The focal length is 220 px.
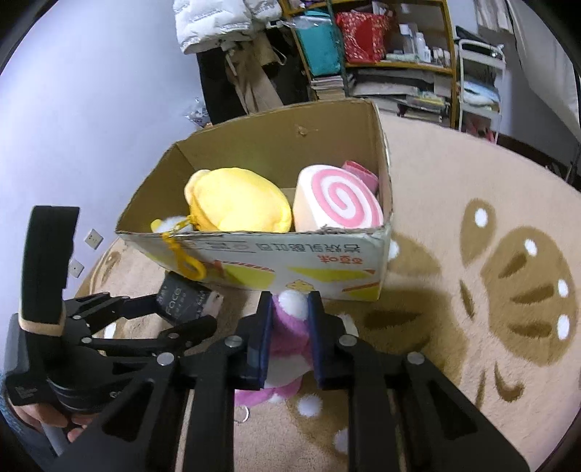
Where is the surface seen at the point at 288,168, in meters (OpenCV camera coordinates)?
(-0.002, -0.085, 0.255)

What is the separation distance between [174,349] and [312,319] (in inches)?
3.66

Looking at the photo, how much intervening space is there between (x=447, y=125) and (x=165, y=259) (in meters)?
1.119

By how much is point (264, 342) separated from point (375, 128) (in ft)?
0.610

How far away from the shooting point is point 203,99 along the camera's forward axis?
3.310 feet

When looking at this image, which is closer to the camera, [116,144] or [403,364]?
[403,364]

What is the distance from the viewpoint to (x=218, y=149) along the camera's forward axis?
247 millimetres

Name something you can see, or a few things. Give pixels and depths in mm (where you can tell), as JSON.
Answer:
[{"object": "white jacket", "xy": [218, 17]}, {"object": "yellow plush", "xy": [236, 199], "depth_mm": 165}, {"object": "wall", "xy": [90, 109]}, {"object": "pink plush toy", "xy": [288, 333], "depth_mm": 107}, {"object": "pink-swirl roll plush", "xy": [337, 199], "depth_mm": 144}]

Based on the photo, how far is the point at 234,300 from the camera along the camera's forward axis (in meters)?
0.224

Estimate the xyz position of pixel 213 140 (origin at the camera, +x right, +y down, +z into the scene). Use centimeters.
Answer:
(-9.0, -11.9, 23.5)

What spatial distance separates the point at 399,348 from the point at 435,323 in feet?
0.122

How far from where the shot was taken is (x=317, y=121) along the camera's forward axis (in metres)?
0.194

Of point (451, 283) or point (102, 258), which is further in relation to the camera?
point (102, 258)

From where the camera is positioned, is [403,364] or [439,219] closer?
[403,364]

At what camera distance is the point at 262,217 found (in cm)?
16.3

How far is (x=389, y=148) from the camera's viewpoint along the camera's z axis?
0.966 ft

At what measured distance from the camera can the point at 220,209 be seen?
0.159 metres

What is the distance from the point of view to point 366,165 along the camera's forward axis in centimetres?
22.1
